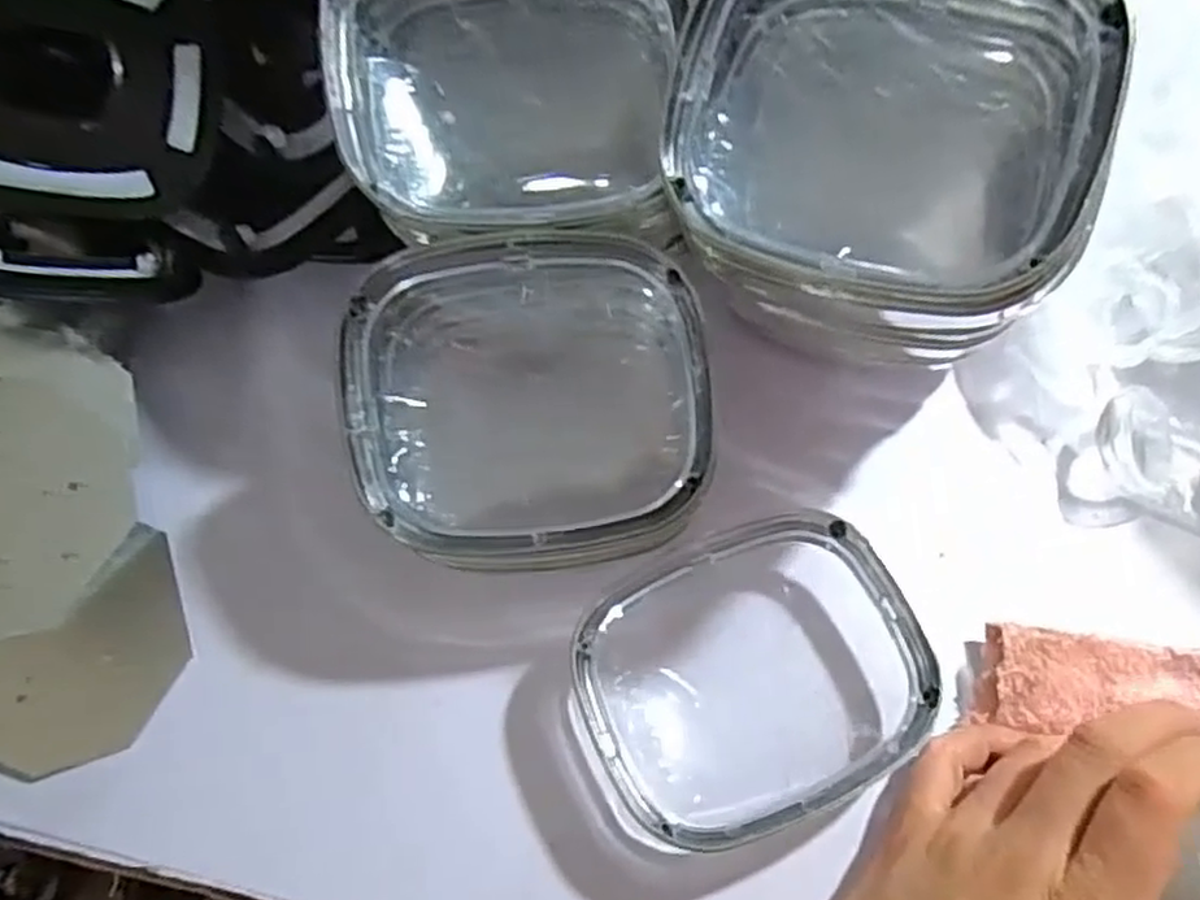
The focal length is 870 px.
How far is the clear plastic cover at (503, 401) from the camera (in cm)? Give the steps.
Edge pixels: (339, 405), (713, 405)
Actual size ~ 12.6 cm
Apparent size = 713 - 339 = 374 px
Distance = focal length * actual size / apparent size = 870 * 12.6 / 374 = 29.3 cm
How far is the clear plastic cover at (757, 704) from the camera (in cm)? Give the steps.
Edge pixels: (597, 767), (908, 604)
Actual size ~ 12.5 cm
Apparent size = sqrt((908 - 597)**2 + (767 - 604)**2) = 351 px
Distance = focal length * actual size / apparent size = 870 * 12.5 / 351 = 31.0 cm
